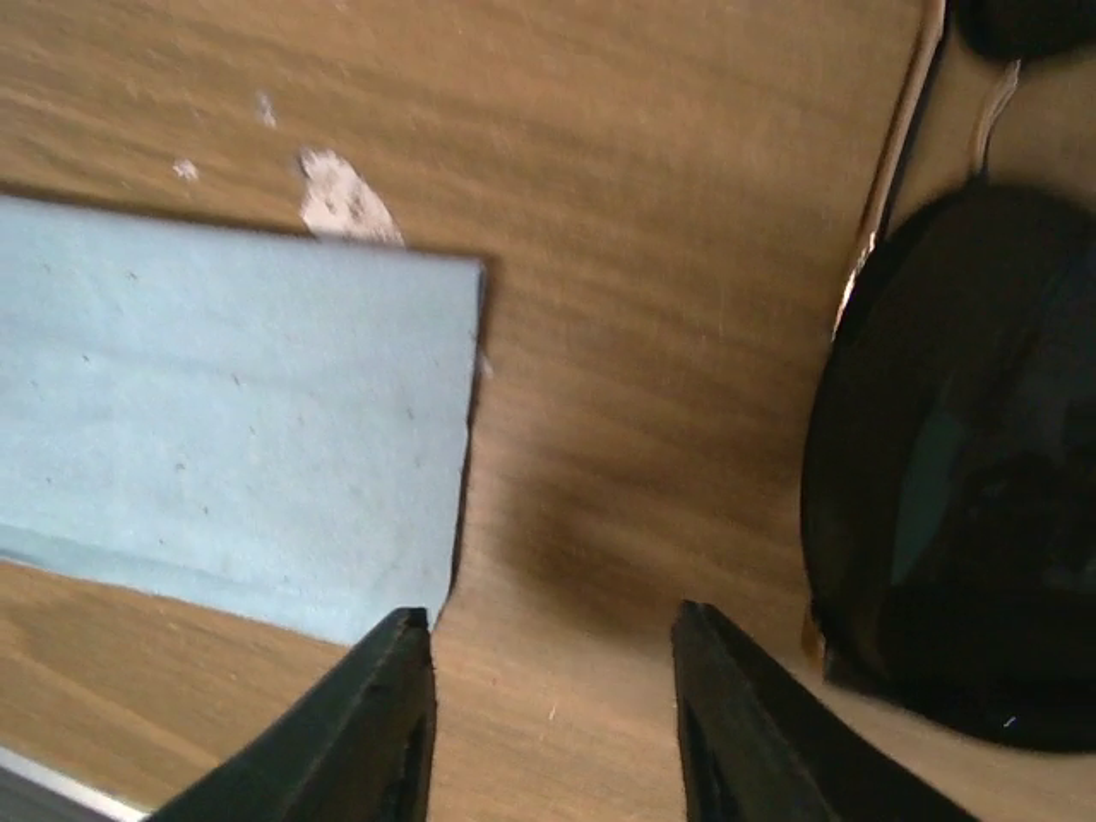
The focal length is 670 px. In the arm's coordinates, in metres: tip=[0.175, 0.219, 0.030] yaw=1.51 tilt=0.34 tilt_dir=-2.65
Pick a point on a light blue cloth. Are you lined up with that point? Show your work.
Light blue cloth: pixel (233, 406)
Going straight down, the gripper lands at: (576, 584)
Error right in the picture ≈ -0.061 m
Error up in the picture ≈ 0.030 m
Picture right, in the arm's axes = (cos(yaw), sin(yaw)) = (cos(1.51), sin(1.51)) = (0.061, 0.998)
Picture up, in the arm's axes = (-sin(yaw), cos(yaw)) = (-0.998, 0.061)
Move = error right × picture right + error up × picture up = -0.061 × (0.061, 0.998) + 0.030 × (-0.998, 0.061) = (-0.034, -0.059) m
Target = tip + move = (0.175, 0.219) + (-0.034, -0.059) = (0.141, 0.160) m
Length of the move = √((-0.034)² + (-0.059)²) = 0.068 m
Lined up (within 0.02 m)? 0.068 ≥ 0.02, so no
